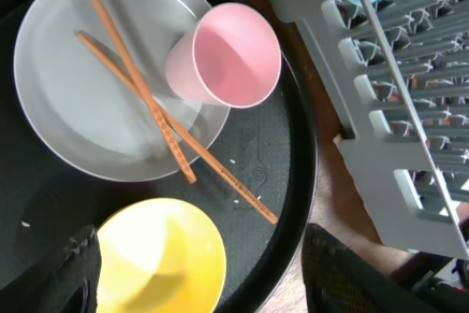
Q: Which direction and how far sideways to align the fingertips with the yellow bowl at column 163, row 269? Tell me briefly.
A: 3.6 centimetres left, approximately.
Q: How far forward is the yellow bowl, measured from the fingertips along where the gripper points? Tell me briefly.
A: Roughly 15.3 centimetres.
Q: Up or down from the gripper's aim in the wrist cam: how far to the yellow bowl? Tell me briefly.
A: Move 18.8 centimetres down.
